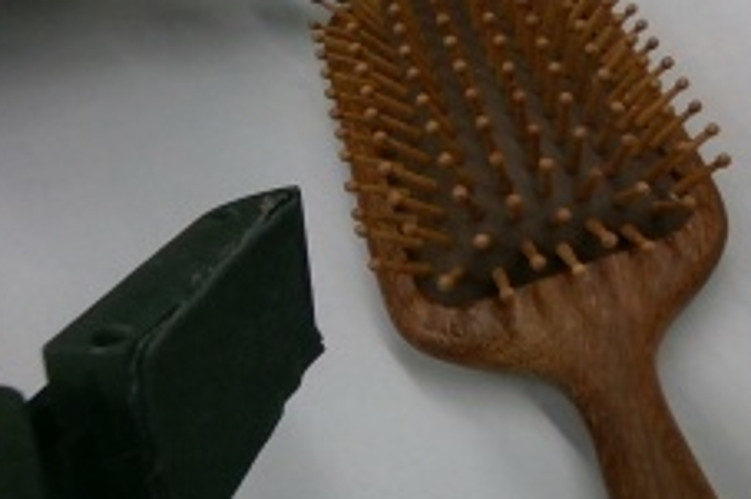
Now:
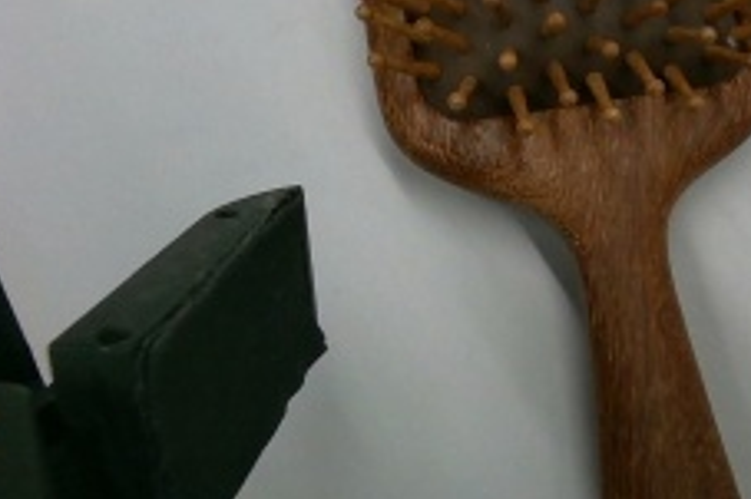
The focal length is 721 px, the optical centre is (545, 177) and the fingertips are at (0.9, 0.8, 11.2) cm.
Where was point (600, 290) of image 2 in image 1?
[604, 432]
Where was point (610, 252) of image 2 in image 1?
[606, 395]
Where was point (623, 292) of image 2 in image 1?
[625, 428]
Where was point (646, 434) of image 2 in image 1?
out of view
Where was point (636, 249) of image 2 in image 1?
[629, 388]
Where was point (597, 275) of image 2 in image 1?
[598, 419]
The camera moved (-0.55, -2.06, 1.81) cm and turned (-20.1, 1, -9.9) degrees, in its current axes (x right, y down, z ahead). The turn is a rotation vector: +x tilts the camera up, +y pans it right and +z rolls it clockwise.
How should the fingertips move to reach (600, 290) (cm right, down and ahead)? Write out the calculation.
Match in image 1: (604, 432)
Lens distortion: small
Without the rotation = (604, 432) rotated by (20.1, -1, 9.9) degrees = (567, 175)
Shift in y = 175 - 290 = -115 px
Pixels from centre = 175 - 177 = -2 px
Depth = (focal length * move down - pixels from centre * move ahead) / shift = (721 * (-2.06) - (-2) * 1.81) / (-115) = (-1485.26 - (-3.62)) / (-115) = -1481.64 / (-115) = 12.9 cm
Right of the camera = (x - centre x) * depth / focal length = (600 - 545) * 12.9 / 721 = 1.0 cm
Down from the camera = (y - centre y) * depth / focal length = (290 - 177) * 12.9 / 721 = 2.0 cm
From the fingertips = (right, down, depth) - fingertips = (1.0, 2.0, 12.9) - (0.9, 0.8, 11.2) = (0.1, 1.2, 1.7) cm
Is that point where the fingertips would close? maybe
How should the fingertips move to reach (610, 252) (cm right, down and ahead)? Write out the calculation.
Match in image 1: (606, 395)
Lens distortion: small
Without the rotation = (606, 395) rotated by (20.1, -1, 9.9) degrees = (576, 143)
Shift in y = 143 - 252 = -109 px
Pixels from centre = 143 - 177 = -34 px
Depth = (focal length * move down - pixels from centre * move ahead) / shift = (721 * (-2.06) - (-34) * 1.81) / (-109) = (-1485.26 - (-61.54)) / (-109) = -1423.72 / (-109) = 13.1 cm
Right of the camera = (x - centre x) * depth / focal length = (610 - 545) * 13.1 / 721 = 1.2 cm
Down from the camera = (y - centre y) * depth / focal length = (252 - 177) * 13.1 / 721 = 1.4 cm
From the fingertips = (right, down, depth) - fingertips = (1.2, 1.4, 13.1) - (0.9, 0.8, 11.2) = (0.3, 0.6, 1.9) cm
Is that point where the fingertips would close? no
